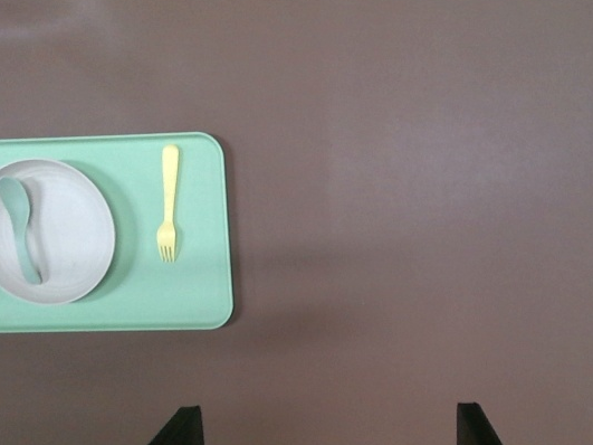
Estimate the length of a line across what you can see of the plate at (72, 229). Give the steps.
True size ≈ 19.5 cm
Opposite edges: (56, 161), (56, 303)
Size in pixels = 303 - 161 = 142 px
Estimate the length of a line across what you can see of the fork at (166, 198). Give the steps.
True size ≈ 15.4 cm
Opposite edges: (165, 261), (168, 146)
Size in pixels = sqrt((168 - 165)^2 + (261 - 146)^2) = 115 px
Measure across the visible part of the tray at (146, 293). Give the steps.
True size ≈ 26.5 cm
Opposite edges: (113, 137), (116, 329)
Size in pixels = sqrt((116 - 113)^2 + (329 - 137)^2) = 192 px
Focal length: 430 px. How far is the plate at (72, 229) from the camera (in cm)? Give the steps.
Distance from the camera = focal length * true size / size in pixels = 430 * 19.5 / 142 = 59.0 cm
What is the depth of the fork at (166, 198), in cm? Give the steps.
Distance from the camera = focal length * true size / size in pixels = 430 * 15.4 / 115 = 57.6 cm
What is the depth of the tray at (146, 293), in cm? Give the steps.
Distance from the camera = focal length * true size / size in pixels = 430 * 26.5 / 192 = 59.3 cm
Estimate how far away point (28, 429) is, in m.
0.632
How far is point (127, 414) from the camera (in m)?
0.622
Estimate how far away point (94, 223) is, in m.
0.586
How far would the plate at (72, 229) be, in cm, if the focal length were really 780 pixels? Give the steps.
Distance from the camera = focal length * true size / size in pixels = 780 * 19.5 / 142 = 107.1 cm
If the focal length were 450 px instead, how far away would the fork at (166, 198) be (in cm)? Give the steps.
Distance from the camera = focal length * true size / size in pixels = 450 * 15.4 / 115 = 60.3 cm
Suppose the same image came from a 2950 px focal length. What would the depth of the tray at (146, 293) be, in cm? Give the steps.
Distance from the camera = focal length * true size / size in pixels = 2950 * 26.5 / 192 = 407.2 cm
